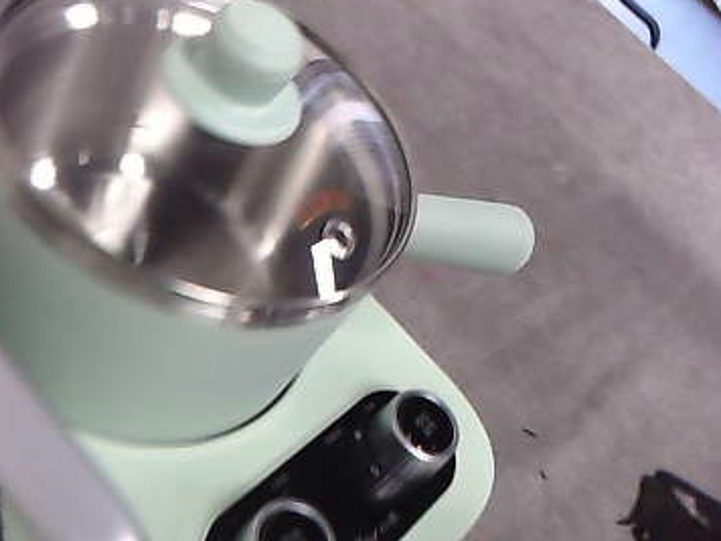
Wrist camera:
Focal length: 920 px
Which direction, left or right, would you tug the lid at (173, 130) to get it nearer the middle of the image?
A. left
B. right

B

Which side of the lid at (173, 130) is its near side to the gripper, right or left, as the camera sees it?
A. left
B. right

B

